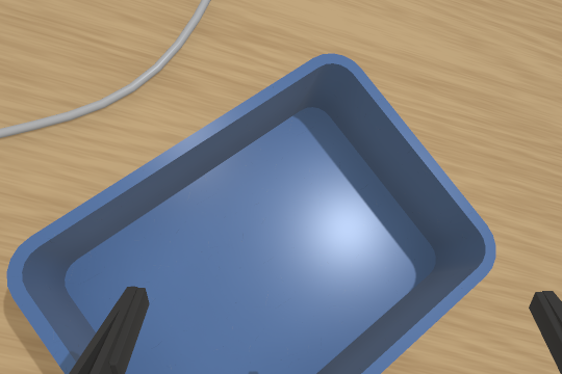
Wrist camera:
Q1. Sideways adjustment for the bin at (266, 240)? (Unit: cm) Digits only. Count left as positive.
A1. +3.5

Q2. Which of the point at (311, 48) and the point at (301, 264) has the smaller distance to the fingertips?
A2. point at (301, 264)

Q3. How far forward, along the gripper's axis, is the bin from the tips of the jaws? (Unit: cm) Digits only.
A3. 15.0

